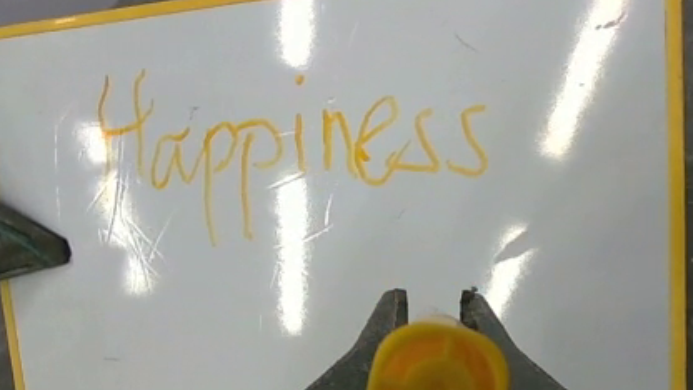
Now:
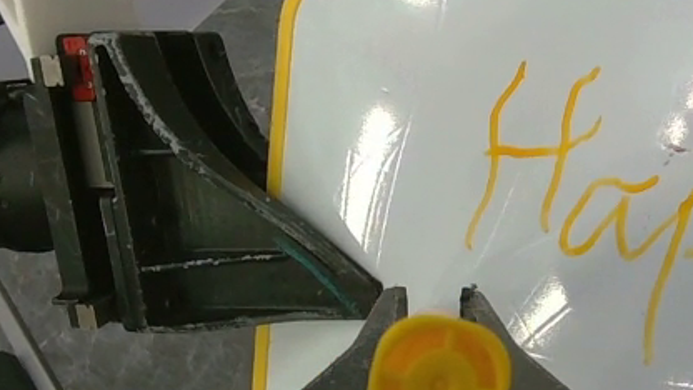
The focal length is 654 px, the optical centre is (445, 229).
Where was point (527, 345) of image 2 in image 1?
[151, 255]
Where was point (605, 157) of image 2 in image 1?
[161, 122]
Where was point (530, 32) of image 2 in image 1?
[105, 56]
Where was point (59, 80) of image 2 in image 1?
out of view
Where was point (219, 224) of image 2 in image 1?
out of view
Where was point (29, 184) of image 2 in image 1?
out of view
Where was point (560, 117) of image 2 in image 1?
[133, 104]
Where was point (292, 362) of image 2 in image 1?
[29, 312]
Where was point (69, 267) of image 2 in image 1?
out of view
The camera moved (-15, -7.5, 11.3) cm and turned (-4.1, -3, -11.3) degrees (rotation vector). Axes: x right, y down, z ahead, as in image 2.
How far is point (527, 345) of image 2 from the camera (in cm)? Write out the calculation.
Match in image 1: (151, 255)
Lens distortion: small
With the camera's turn undone = (151, 255) rotated by (4.1, 3, 11.3) degrees = (195, 155)
Shift in x = 195 - 527 = -332 px
Pixels from centre = 195 - 445 = -250 px
Depth = (focal length * move right - pixels from centre * move ahead) / shift = (654 * (-15) - (-250) * 11.3) / (-332) = (-9810 - (-2825)) / (-332) = -6985 / (-332) = 21.0 cm
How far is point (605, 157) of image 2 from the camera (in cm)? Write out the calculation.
Match in image 1: (161, 122)
Lens distortion: small
With the camera's turn undone = (161, 122) rotated by (4.1, 3, 11.3) degrees = (227, 26)
Shift in x = 227 - 605 = -378 px
Pixels from centre = 227 - 445 = -218 px
Depth = (focal length * move right - pixels from centre * move ahead) / shift = (654 * (-15) - (-218) * 11.3) / (-378) = (-9810 - (-2463.4)) / (-378) = -7346.6 / (-378) = 19.4 cm
